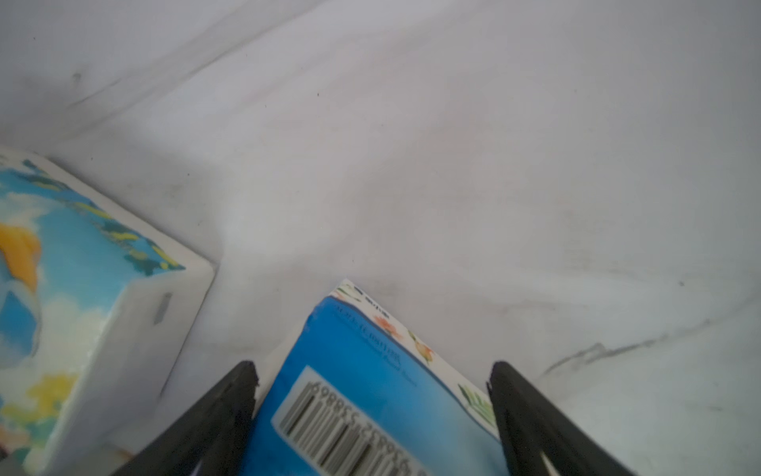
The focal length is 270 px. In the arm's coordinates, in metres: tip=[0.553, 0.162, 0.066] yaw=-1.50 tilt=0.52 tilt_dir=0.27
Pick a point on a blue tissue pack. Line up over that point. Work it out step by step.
Blue tissue pack: at (371, 411)
Spot straight below the gripper: (373, 379)
Error right in the picture ≈ 0.002 m
Error up in the picture ≈ 0.000 m
Picture right, in the arm's axes = (cos(yaw), sin(yaw)) = (cos(-1.50), sin(-1.50)) = (0.071, -0.997)
Picture up, in the arm's axes = (-sin(yaw), cos(yaw)) = (0.997, 0.071)
Move = error right × picture right + error up × picture up = 0.002 × (0.071, -0.997) + 0.000 × (0.997, 0.071) = (0.000, -0.002) m
New position = tip + move = (0.553, 0.162) + (0.000, -0.002) = (0.553, 0.160) m
Length of the move = √(0.000² + (-0.002)²) = 0.002 m
Lined up before the move (within 0.02 m)? 0.002 < 0.02, so yes
